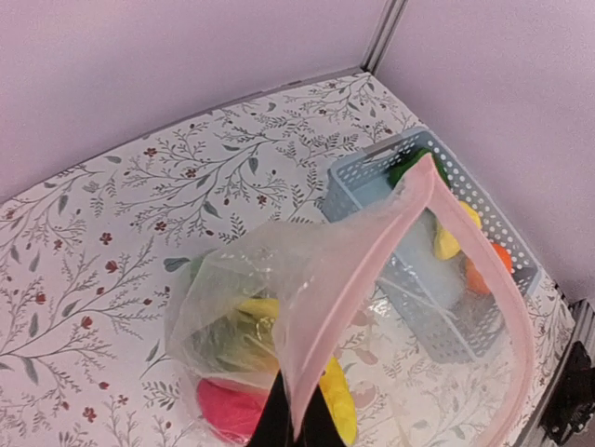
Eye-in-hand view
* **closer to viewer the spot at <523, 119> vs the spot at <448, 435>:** the spot at <448, 435>
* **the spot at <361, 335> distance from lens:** 35.9cm
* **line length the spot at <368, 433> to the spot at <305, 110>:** 49.7cm
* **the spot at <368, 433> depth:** 30.0cm
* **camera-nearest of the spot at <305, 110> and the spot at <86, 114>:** the spot at <86, 114>
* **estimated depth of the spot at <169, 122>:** 47.7cm
